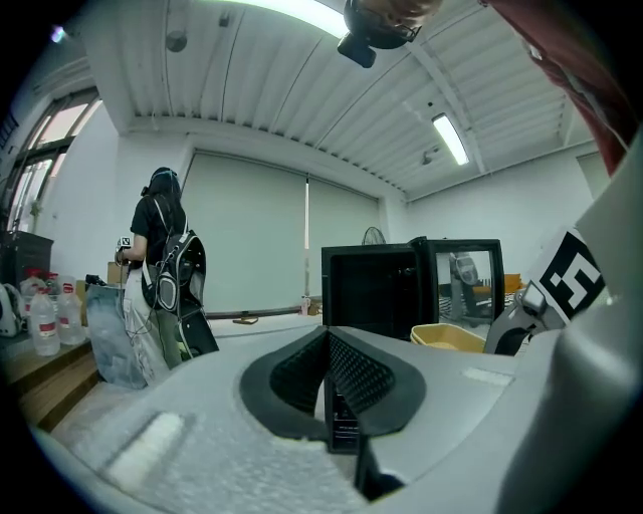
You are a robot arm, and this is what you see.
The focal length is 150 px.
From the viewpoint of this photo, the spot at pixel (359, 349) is 73 millimeters away.
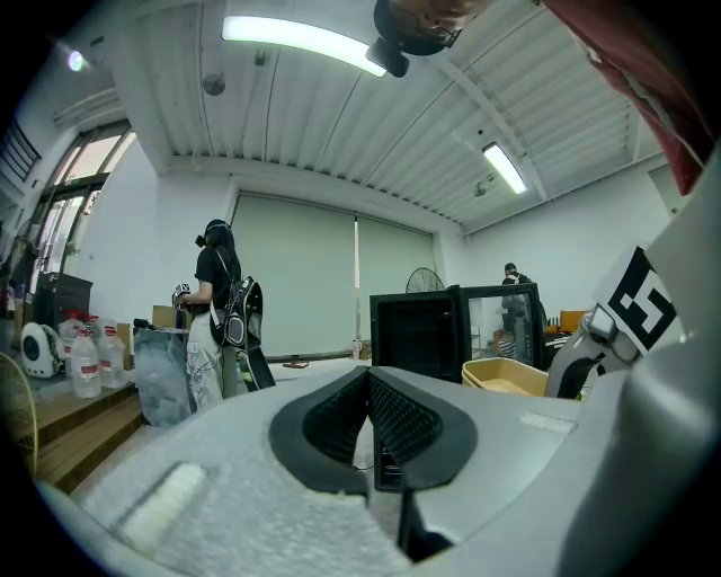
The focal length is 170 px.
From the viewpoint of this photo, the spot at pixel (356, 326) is 2313 millimeters away.
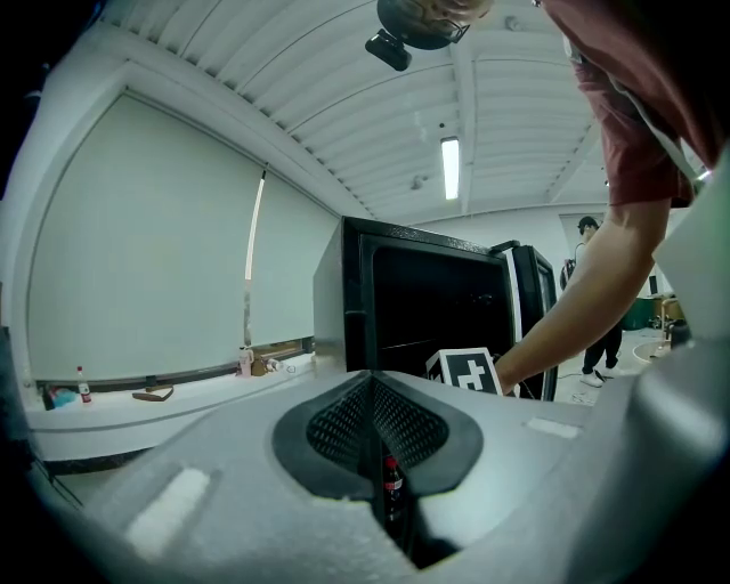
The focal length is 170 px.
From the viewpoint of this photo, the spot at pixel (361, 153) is 1899 millimeters away.
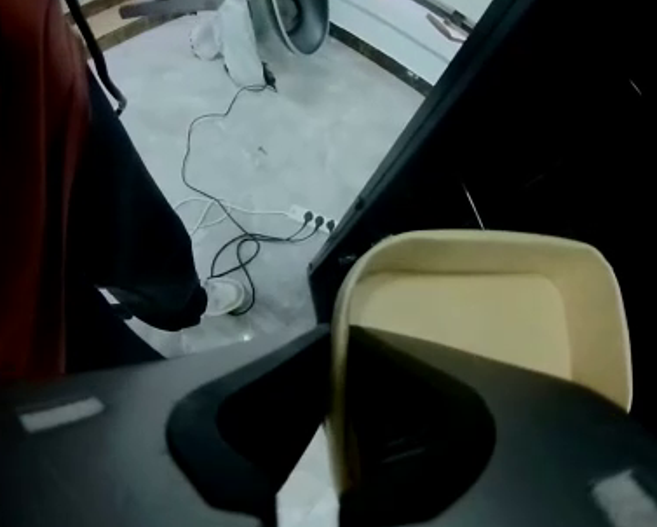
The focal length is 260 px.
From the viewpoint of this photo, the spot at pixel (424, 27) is 989 millimeters away.
